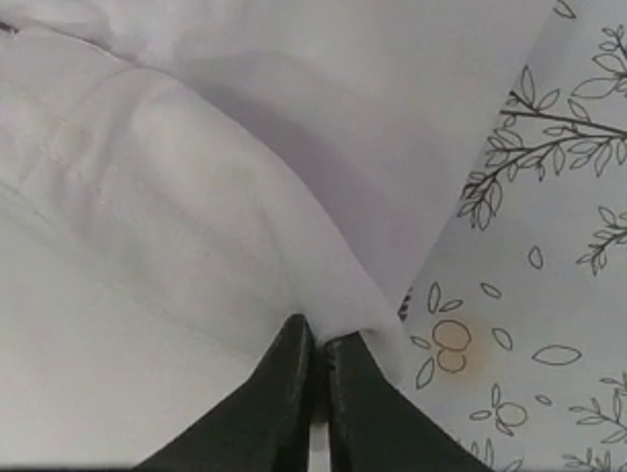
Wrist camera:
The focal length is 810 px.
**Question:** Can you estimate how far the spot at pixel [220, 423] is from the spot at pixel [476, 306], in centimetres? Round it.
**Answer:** 11 cm

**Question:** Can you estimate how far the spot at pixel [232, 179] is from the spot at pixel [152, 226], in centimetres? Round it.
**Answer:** 2 cm

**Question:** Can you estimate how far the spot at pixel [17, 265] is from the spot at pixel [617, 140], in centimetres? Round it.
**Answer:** 14 cm

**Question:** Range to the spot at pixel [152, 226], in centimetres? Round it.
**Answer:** 16 cm

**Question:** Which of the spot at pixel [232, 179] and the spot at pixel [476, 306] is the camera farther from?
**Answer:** the spot at pixel [476, 306]

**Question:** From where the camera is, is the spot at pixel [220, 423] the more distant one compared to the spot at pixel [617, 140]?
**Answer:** no

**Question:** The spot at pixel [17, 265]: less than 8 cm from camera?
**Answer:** no

